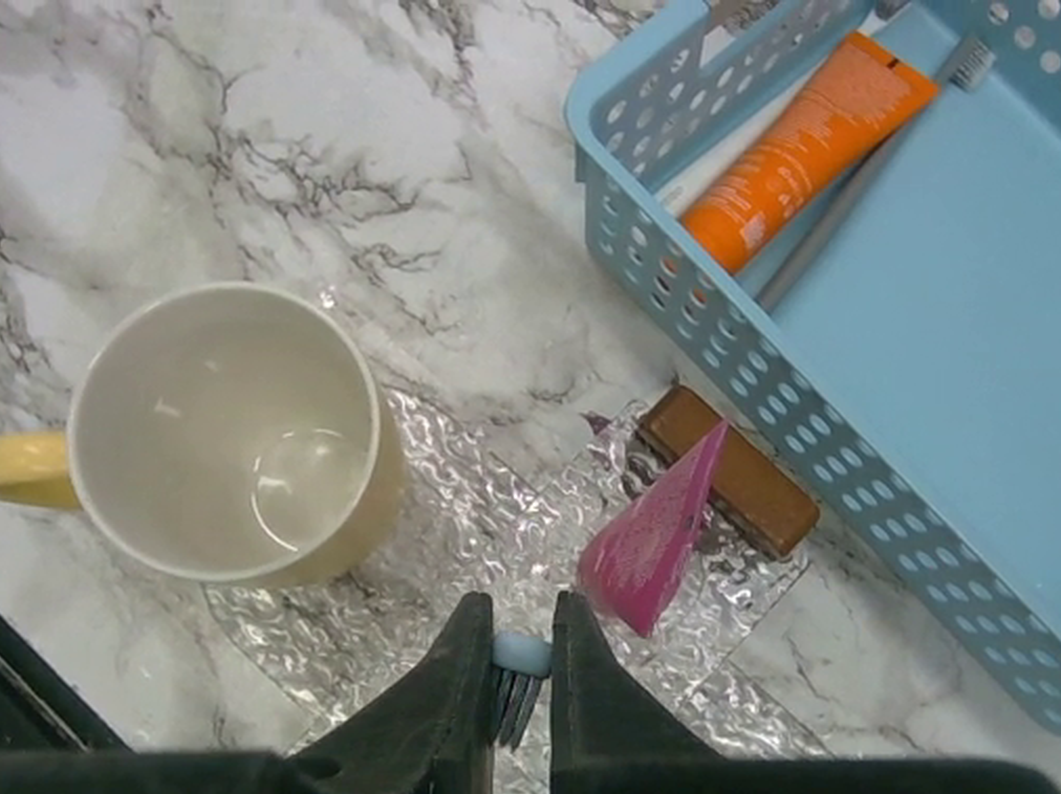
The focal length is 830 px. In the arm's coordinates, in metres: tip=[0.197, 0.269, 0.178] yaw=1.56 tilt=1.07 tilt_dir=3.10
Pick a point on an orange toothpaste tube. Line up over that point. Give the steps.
Orange toothpaste tube: pixel (864, 93)
Going straight down, the gripper lands at: (534, 649)
Error right in the picture ~ 0.137 m
Error up in the picture ~ 0.221 m
Picture right, in the arm's axes = (cos(yaw), sin(yaw)) = (cos(1.56), sin(1.56)) = (0.011, 1.000)
Picture up, in the arm's axes = (-sin(yaw), cos(yaw)) = (-1.000, 0.011)
Move = error right * picture right + error up * picture up = 0.137 * (0.011, 1.000) + 0.221 * (-1.000, 0.011) = (-0.219, 0.139) m
Goal = tip + move = (0.197, 0.269) + (-0.219, 0.139) = (-0.022, 0.408) m
Length of the move = sqrt((-0.219)**2 + 0.139**2) = 0.259 m
Lined up already (within 0.02 m)? 0.259 >= 0.02, so no
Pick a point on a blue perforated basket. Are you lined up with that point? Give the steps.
Blue perforated basket: pixel (990, 378)
Going straight down, the gripper lands at: (534, 649)
Error right in the picture ~ 0.186 m
Error up in the picture ~ 0.106 m
Picture right, in the arm's axes = (cos(yaw), sin(yaw)) = (cos(1.56), sin(1.56)) = (0.011, 1.000)
Picture up, in the arm's axes = (-sin(yaw), cos(yaw)) = (-1.000, 0.011)
Move = error right * picture right + error up * picture up = 0.186 * (0.011, 1.000) + 0.106 * (-1.000, 0.011) = (-0.104, 0.187) m
Goal = tip + move = (0.197, 0.269) + (-0.104, 0.187) = (0.093, 0.456) m
Length of the move = sqrt((-0.104)**2 + 0.187**2) = 0.214 m
Lined up (within 0.02 m)? 0.214 >= 0.02, so no
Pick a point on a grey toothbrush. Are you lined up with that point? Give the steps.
Grey toothbrush: pixel (967, 63)
Going straight down, the gripper lands at: (534, 649)
Error right in the picture ~ 0.187 m
Error up in the picture ~ 0.244 m
Picture right, in the arm's axes = (cos(yaw), sin(yaw)) = (cos(1.56), sin(1.56)) = (0.011, 1.000)
Picture up, in the arm's axes = (-sin(yaw), cos(yaw)) = (-1.000, 0.011)
Move = error right * picture right + error up * picture up = 0.187 * (0.011, 1.000) + 0.244 * (-1.000, 0.011) = (-0.242, 0.190) m
Goal = tip + move = (0.197, 0.269) + (-0.242, 0.190) = (-0.045, 0.459) m
Length of the move = sqrt((-0.242)**2 + 0.190**2) = 0.308 m
Lined up (within 0.02 m)? 0.308 >= 0.02, so no
